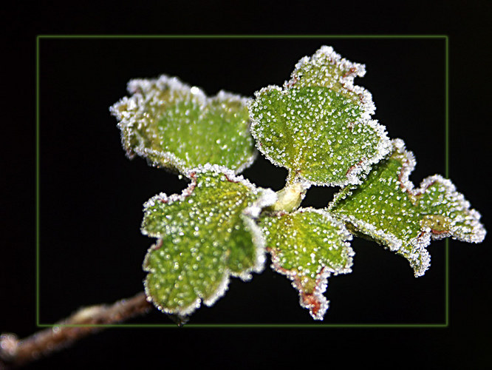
- Estimate the distance from the camera to the cluster of leaves near column 270, row 218. (Unit: cm) Return JSON.
- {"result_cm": 12.0}
